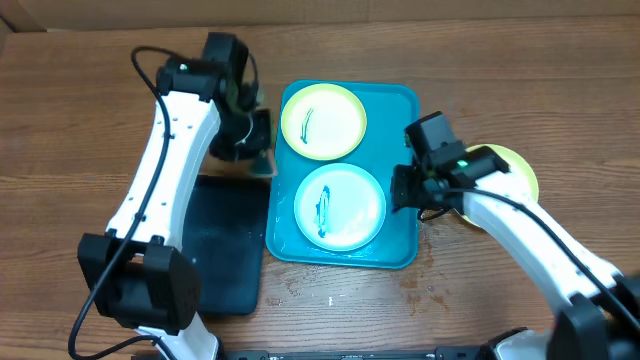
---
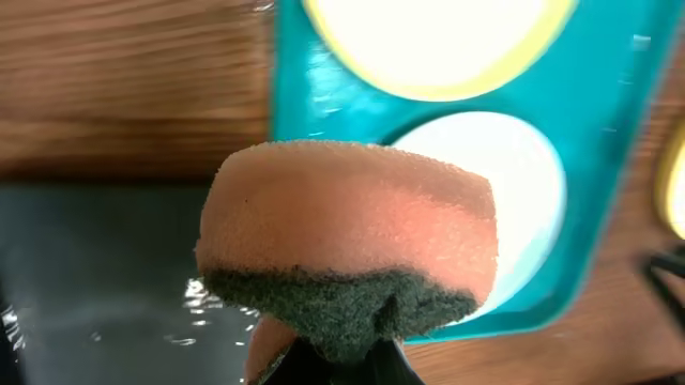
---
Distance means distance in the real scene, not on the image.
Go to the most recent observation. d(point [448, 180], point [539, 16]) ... 23.2cm
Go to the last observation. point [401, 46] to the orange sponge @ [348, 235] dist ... 20.1cm
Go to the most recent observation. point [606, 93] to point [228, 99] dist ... 29.5cm
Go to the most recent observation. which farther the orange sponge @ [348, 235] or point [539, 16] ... point [539, 16]
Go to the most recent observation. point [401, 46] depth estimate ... 22.9cm
